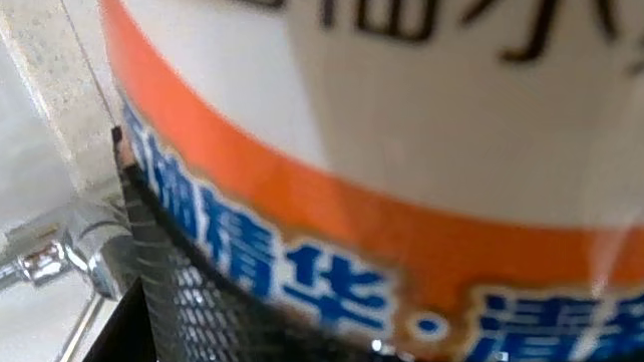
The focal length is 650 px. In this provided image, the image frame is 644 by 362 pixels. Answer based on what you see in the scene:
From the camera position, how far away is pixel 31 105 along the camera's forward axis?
46.5 centimetres

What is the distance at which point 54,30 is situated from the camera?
0.457m

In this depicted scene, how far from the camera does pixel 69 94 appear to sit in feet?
1.540

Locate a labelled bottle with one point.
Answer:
(498,86)

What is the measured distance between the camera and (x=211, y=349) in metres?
0.064
